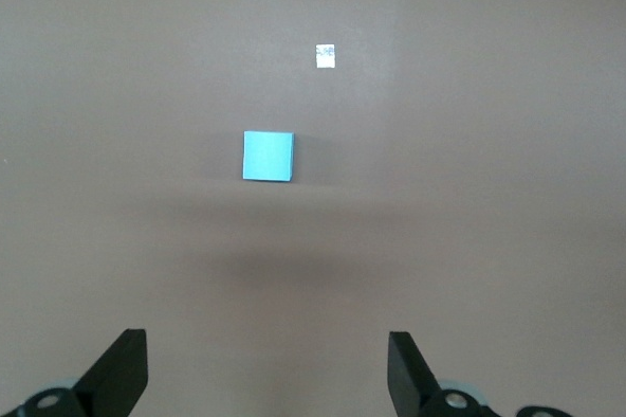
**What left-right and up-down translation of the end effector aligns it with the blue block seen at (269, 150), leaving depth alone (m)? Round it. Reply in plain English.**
Lining up the fingers on the blue block seen at (269, 150) means moving them 0.02 meters left and 0.07 meters up.

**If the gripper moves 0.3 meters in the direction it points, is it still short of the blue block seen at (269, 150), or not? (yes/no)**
Yes.

